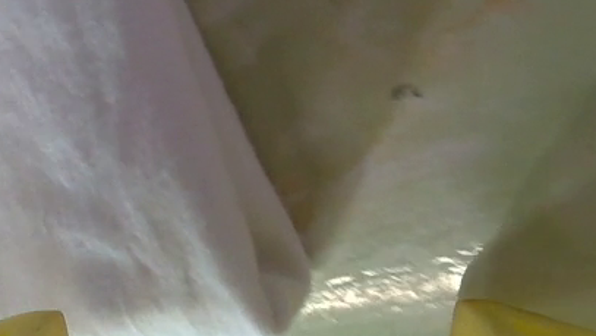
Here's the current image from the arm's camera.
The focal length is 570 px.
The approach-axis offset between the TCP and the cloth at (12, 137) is 4.3 centimetres.
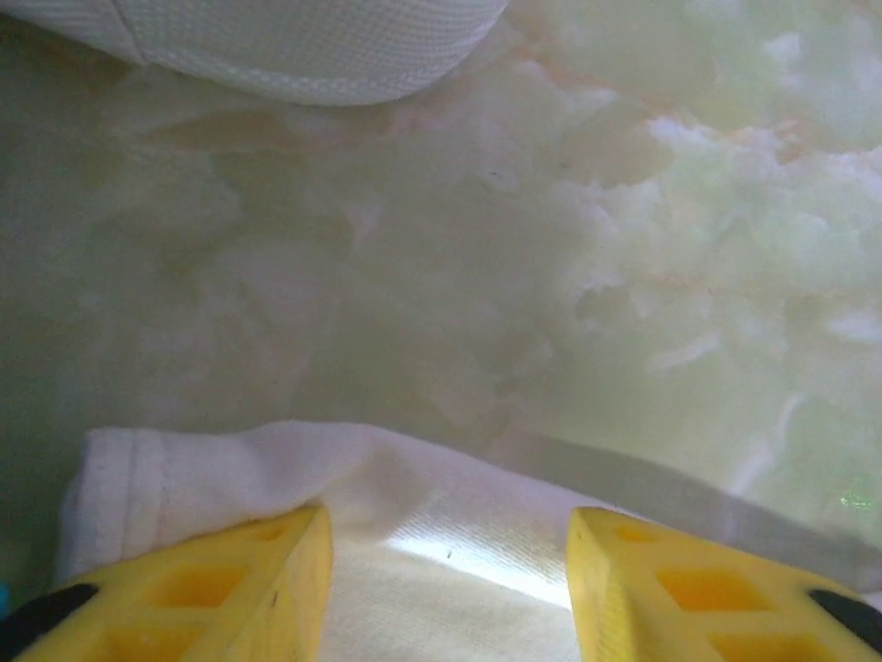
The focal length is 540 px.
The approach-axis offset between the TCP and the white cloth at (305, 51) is 0.7 centimetres.
